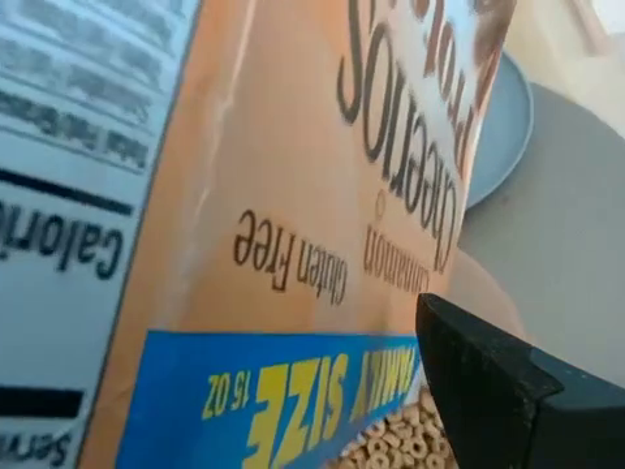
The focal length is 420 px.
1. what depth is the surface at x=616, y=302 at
27.7 cm
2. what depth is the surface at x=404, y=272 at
12.0 cm
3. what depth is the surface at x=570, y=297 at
28.4 cm
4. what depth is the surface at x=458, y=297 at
25.0 cm
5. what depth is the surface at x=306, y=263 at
7.7 cm
